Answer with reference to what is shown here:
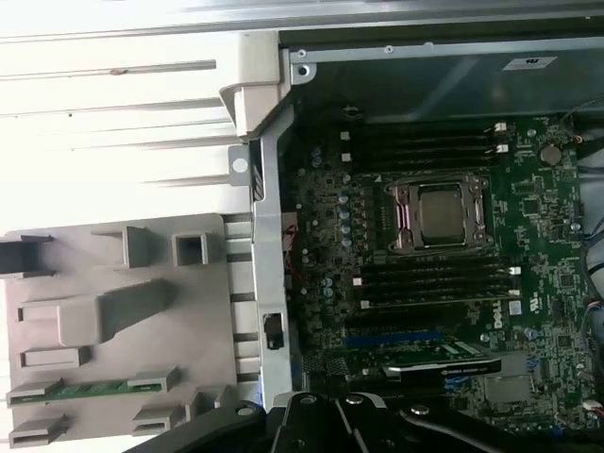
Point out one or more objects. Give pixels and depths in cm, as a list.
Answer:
- fixture (124, 312): 26.4 cm

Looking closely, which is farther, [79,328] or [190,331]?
[190,331]

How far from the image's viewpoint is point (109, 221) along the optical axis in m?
0.370

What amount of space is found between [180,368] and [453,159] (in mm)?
333

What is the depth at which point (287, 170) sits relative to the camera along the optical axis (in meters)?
0.359

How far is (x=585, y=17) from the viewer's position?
21.8 cm

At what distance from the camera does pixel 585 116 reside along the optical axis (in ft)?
1.219

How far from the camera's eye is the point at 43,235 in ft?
1.189

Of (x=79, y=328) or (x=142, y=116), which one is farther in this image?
(x=142, y=116)

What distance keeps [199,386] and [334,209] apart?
21.6 cm

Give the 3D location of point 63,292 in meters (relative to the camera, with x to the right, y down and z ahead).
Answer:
(-0.231, 0.059, 0.361)

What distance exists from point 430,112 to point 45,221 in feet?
1.278

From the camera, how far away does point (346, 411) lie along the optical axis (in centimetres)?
11.0

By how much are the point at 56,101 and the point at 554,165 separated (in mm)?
502

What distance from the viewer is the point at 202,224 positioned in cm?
36.9

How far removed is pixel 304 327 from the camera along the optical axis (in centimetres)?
35.4

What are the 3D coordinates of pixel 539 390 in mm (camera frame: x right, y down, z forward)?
(230, 153, 356)

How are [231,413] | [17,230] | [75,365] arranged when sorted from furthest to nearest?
[17,230] → [75,365] → [231,413]
